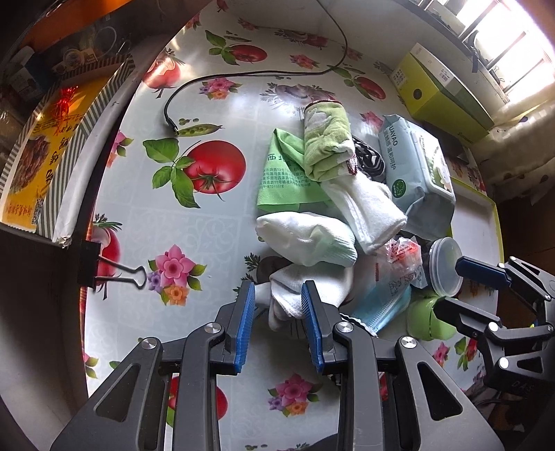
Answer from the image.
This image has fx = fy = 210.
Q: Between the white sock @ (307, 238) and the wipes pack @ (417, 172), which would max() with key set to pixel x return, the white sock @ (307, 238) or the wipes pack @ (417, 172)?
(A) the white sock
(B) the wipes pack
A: B
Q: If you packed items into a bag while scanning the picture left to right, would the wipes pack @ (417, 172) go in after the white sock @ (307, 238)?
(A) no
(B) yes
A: B
